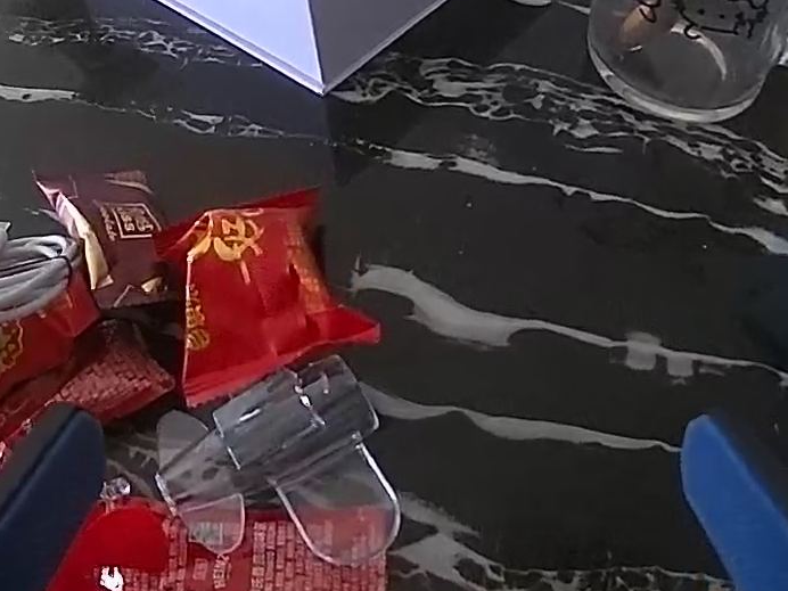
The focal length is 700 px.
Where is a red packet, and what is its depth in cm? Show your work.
Position in the image: (260, 303)
Edges: (226, 209), (283, 367)
Size in the image = sqrt((283 - 226)^2 + (367 - 209)^2) = 168 px
Real size: about 4.5 cm
Distance from the camera = focal length * real size / size in the image = 700 * 4.5 / 168 = 18.8 cm
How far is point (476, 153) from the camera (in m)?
0.24
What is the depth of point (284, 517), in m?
0.16
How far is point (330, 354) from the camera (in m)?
0.17
